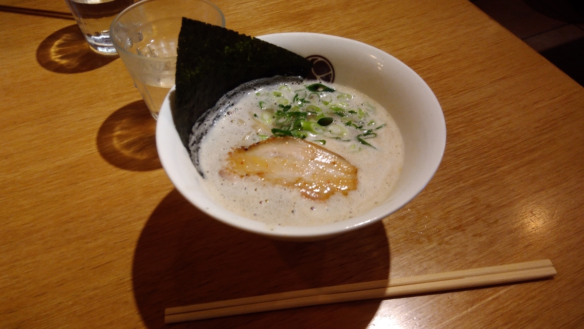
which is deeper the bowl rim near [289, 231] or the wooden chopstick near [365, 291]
The wooden chopstick.

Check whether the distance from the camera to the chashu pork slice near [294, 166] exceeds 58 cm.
Nope.

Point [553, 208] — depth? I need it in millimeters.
342 mm.

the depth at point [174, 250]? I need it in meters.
0.319 m.

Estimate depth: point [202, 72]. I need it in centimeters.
31.1 cm.

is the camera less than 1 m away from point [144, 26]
Yep.

